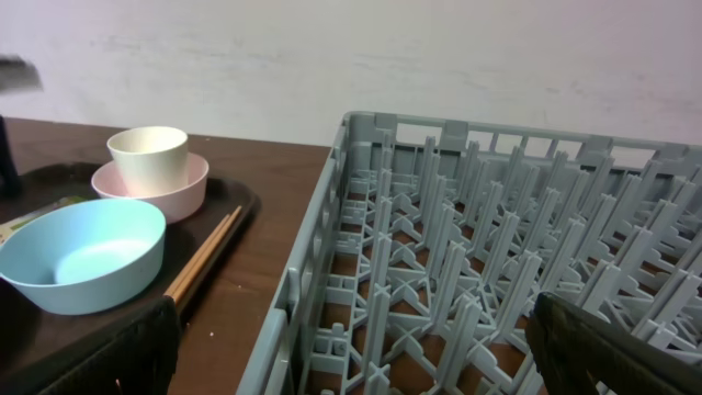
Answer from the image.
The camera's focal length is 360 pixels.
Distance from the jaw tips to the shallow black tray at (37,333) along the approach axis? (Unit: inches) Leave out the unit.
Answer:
4.9
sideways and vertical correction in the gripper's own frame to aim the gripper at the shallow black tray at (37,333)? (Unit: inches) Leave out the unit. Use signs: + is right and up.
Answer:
[-9.2, -5.2]
